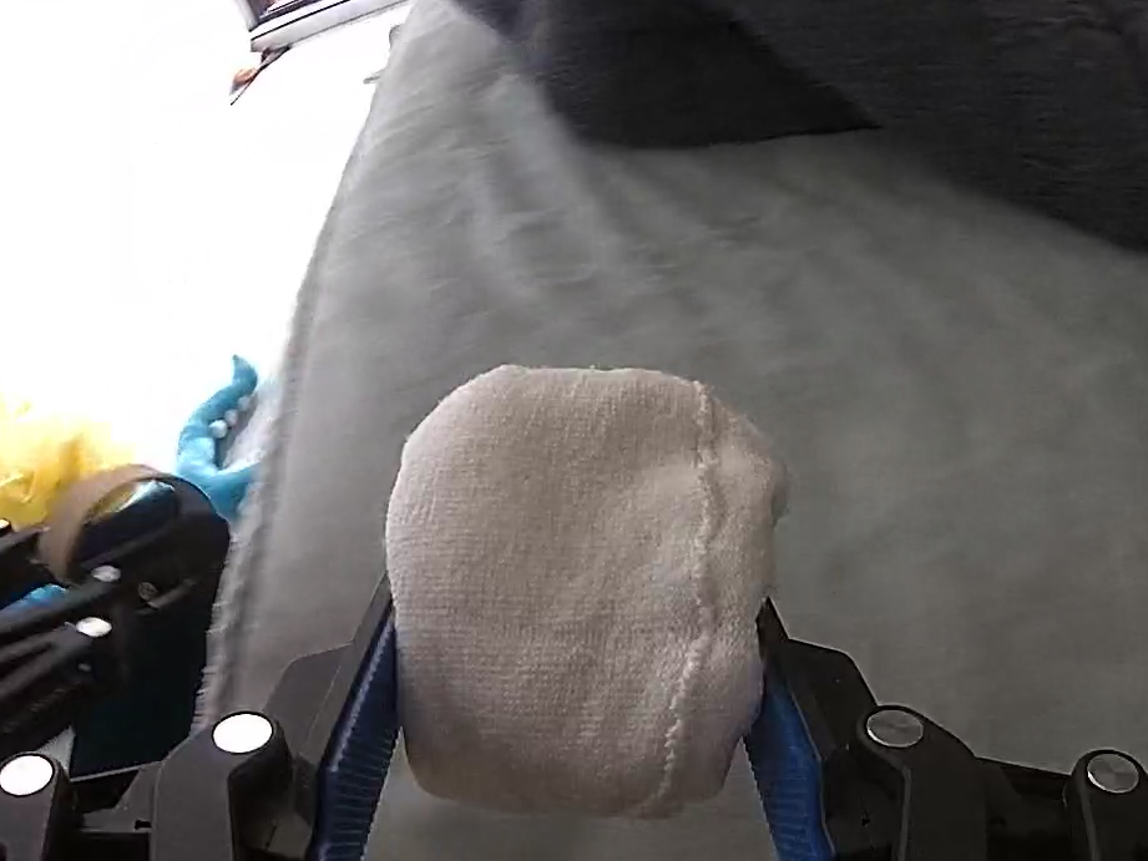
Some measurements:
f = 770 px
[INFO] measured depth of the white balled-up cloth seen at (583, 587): 9.7 cm
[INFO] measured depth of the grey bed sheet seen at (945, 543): 18.4 cm
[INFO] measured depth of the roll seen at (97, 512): 19.1 cm
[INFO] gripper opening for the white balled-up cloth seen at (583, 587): 5.2 cm
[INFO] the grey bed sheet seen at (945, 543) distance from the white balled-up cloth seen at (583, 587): 13.2 cm
